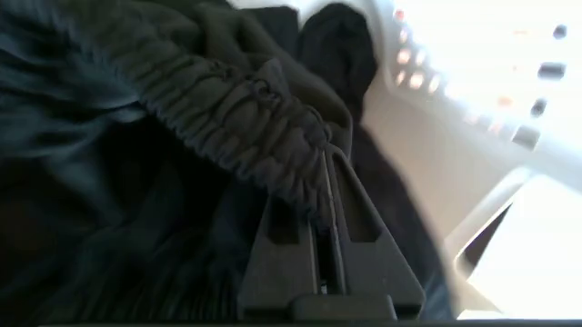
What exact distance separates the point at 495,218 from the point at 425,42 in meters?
0.247

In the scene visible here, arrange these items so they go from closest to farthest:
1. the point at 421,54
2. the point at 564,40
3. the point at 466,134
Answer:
1. the point at 564,40
2. the point at 466,134
3. the point at 421,54

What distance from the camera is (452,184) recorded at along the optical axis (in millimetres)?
329

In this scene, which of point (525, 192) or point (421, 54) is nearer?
point (525, 192)

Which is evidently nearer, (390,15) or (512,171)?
(512,171)

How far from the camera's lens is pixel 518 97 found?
308 millimetres

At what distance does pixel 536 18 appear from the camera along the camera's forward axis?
284 millimetres

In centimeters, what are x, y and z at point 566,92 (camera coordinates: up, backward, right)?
(6.5, -27.6, 25.7)

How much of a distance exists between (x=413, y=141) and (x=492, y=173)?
10.3 centimetres

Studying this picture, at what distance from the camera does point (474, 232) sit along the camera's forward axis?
29.3 cm

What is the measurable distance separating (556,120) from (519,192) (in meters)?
0.076

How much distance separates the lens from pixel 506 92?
31.9cm

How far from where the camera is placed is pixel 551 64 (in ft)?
0.931

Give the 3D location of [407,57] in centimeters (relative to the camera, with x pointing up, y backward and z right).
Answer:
(15.1, -42.8, 16.9)

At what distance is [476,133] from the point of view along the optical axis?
1.102 ft

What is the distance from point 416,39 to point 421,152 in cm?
16.2

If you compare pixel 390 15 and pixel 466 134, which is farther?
pixel 390 15

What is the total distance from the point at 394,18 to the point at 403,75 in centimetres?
8.3

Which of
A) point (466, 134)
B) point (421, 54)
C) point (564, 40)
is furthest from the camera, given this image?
point (421, 54)

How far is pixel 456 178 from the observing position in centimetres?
33.0

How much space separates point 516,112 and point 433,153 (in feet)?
0.303

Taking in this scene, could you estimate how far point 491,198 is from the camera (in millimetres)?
297

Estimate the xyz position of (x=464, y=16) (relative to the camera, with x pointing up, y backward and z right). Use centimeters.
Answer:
(17.1, -34.7, 20.3)
